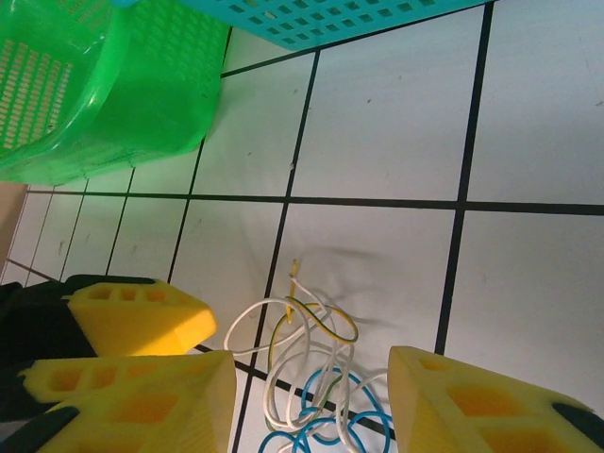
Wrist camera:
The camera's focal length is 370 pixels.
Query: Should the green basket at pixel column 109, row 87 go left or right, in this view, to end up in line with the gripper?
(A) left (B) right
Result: B
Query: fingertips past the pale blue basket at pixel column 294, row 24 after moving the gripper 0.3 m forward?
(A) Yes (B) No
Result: A
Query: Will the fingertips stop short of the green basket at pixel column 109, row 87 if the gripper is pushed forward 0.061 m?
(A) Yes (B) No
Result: A
